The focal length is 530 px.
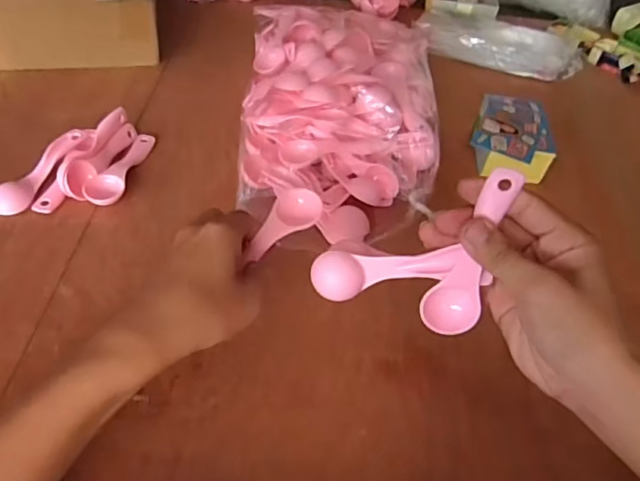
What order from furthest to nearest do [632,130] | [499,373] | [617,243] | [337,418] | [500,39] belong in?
[500,39] > [632,130] > [617,243] > [499,373] > [337,418]

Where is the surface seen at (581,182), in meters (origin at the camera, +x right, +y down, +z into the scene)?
(0.273, -0.061, 0.586)

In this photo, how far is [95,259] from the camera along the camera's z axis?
0.435 metres

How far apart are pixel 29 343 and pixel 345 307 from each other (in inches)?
9.37

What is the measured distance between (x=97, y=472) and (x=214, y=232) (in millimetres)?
161

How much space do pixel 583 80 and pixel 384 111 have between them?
1.222ft

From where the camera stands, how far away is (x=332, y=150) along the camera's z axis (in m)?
0.527

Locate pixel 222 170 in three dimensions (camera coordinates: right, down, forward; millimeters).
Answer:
(-99, -71, 531)

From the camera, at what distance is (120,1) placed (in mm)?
590

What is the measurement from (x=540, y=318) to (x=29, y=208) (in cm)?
41.7

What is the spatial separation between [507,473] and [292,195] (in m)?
0.238

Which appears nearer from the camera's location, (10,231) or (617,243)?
(10,231)

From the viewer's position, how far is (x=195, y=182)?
20.25 inches

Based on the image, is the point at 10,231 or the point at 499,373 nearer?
the point at 499,373

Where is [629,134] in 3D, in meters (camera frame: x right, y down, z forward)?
(0.362, -0.125, 0.658)

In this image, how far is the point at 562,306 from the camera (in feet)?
0.980

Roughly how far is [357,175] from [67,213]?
0.270 m

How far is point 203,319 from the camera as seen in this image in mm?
304

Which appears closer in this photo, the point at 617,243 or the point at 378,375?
the point at 378,375

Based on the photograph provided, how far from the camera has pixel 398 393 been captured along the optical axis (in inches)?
15.19

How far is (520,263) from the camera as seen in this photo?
0.309 meters

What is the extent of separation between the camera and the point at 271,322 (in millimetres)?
405

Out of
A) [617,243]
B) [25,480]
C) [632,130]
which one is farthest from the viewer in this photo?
[632,130]
